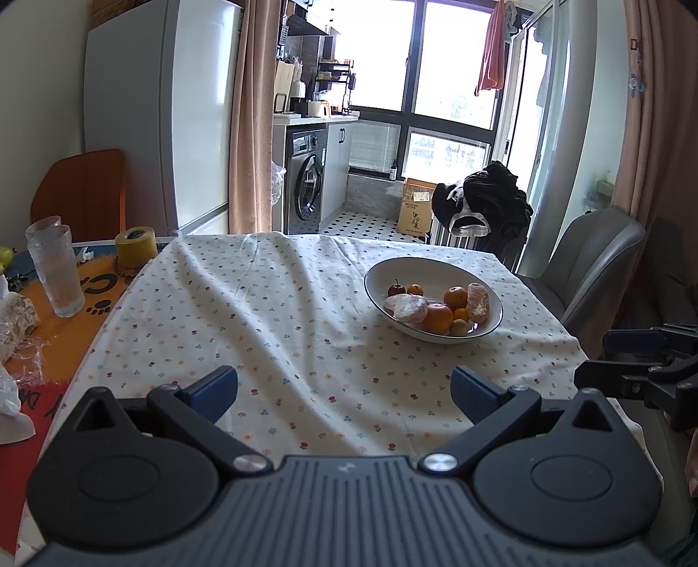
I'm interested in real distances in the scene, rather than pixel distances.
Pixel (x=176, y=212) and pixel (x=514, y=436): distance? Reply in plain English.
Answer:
It's about 114.1 cm.
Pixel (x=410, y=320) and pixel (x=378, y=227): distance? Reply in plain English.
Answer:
It's about 248.3 cm.
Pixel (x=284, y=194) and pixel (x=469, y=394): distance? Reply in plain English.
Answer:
It's about 176.3 cm.
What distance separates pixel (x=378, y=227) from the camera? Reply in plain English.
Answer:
Its depth is about 278.5 cm.
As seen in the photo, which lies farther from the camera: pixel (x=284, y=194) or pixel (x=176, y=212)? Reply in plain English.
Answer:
My answer is pixel (x=284, y=194).
